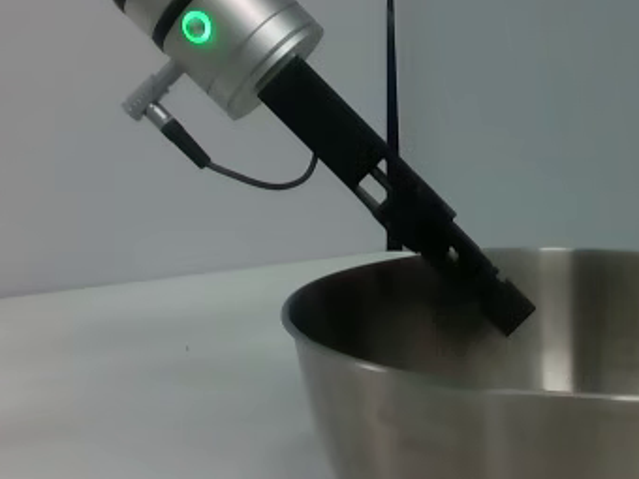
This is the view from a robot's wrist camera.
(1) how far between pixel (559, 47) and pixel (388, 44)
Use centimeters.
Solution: 21.1 centimeters
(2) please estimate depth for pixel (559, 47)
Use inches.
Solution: 31.3 inches
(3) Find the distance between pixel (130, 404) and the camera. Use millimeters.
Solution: 600 millimeters
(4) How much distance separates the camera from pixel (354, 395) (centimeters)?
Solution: 34.8 centimeters
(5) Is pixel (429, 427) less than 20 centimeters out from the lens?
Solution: no
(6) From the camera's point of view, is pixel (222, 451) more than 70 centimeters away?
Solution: no
